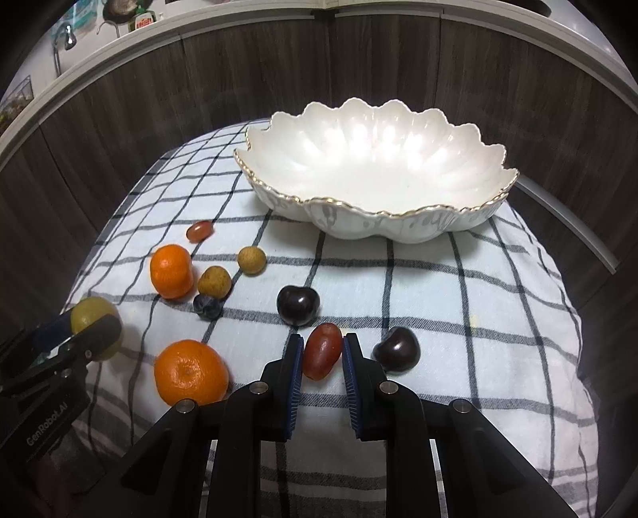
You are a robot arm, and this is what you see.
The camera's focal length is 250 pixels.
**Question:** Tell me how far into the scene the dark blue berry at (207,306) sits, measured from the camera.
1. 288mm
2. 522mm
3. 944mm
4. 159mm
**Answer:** 4. 159mm

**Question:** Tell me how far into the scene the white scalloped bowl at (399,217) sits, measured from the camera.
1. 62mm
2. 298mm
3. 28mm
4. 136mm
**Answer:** 4. 136mm

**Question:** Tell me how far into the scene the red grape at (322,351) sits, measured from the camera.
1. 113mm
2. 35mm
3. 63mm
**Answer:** 1. 113mm

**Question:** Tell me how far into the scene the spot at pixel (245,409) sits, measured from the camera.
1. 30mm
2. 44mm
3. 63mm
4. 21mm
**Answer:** 3. 63mm

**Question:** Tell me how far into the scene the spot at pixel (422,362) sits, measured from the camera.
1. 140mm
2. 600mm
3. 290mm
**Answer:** 1. 140mm

